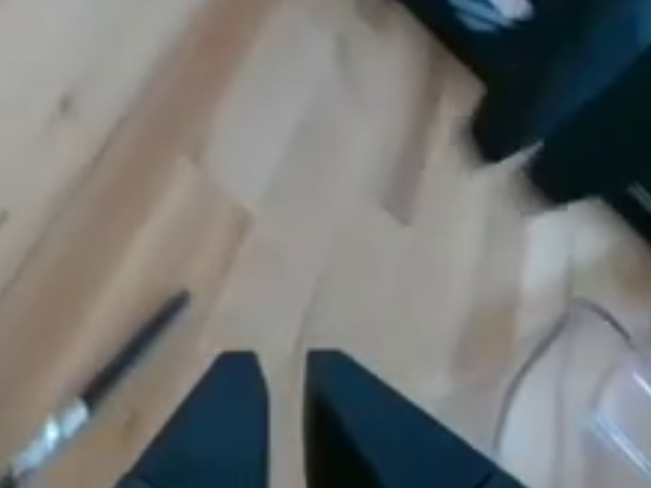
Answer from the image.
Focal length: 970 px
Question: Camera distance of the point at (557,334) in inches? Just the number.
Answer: 24.1

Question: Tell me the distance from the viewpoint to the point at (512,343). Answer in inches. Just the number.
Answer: 22.5

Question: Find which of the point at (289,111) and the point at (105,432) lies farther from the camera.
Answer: point at (289,111)

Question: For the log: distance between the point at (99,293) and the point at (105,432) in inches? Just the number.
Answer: 2.3

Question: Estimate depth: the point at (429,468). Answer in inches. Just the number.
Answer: 3.2

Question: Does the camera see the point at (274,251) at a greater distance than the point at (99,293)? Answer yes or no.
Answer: Yes.

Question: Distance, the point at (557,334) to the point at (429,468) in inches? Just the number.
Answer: 21.6

